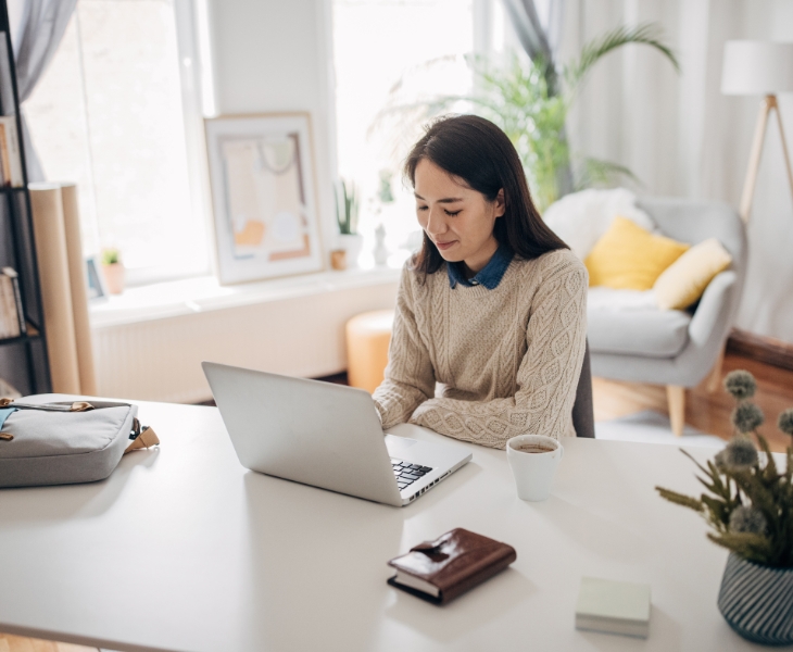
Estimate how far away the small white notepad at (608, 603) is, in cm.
91.6
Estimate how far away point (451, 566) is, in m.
1.002
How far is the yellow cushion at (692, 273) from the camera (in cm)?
324.6
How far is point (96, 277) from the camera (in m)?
3.383
